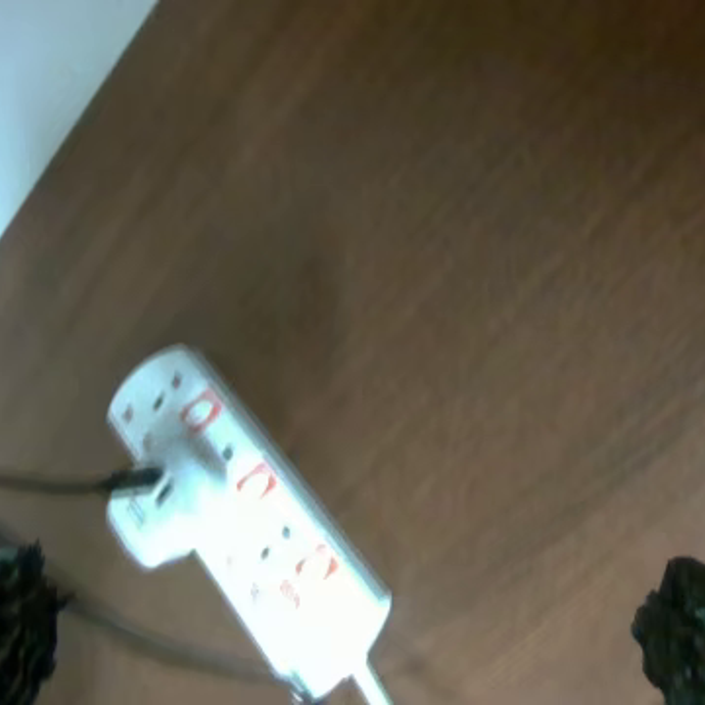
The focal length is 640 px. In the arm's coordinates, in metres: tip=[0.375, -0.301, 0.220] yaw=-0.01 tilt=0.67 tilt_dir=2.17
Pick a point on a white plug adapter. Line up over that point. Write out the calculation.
White plug adapter: pixel (230, 510)
Spot straight below the gripper: (555, 471)
Error right in the image ≈ -0.165 m
Error up in the image ≈ -0.026 m
Image right, in the arm's axes = (cos(yaw), sin(yaw)) = (cos(-0.01), sin(-0.01)) = (1.000, -0.010)
Image up, in the arm's axes = (-sin(yaw), cos(yaw)) = (0.010, 1.000)
Move = error right * image right + error up * image up = -0.165 * (1.000, -0.010) + (-0.026) * (0.010, 1.000) = (-0.165, -0.024) m
New position = tip + move = (0.375, -0.301) + (-0.165, -0.024) = (0.210, -0.325) m
Length of the move = sqrt((-0.165)^2 + (-0.024)^2) = 0.167 m
Lined up before the move (within 0.02 m)? 0.167 >= 0.02, so no
